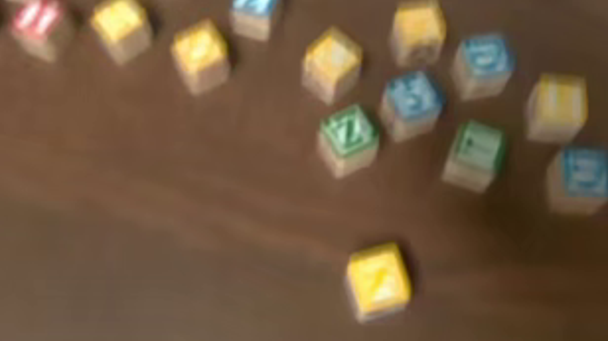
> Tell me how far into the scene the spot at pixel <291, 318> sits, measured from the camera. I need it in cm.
41.0
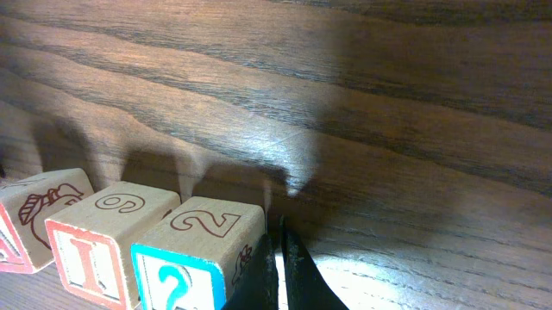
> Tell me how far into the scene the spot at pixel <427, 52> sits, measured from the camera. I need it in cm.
6.7
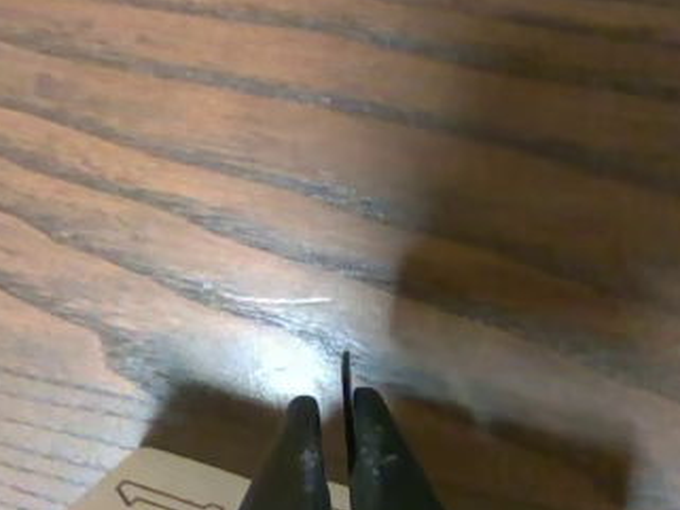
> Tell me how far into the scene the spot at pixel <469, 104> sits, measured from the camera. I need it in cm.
11.4
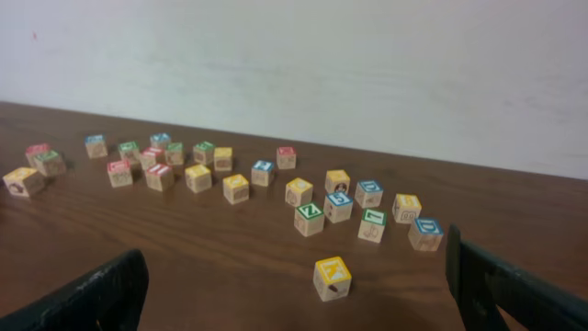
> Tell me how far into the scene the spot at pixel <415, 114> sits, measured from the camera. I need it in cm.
57.4
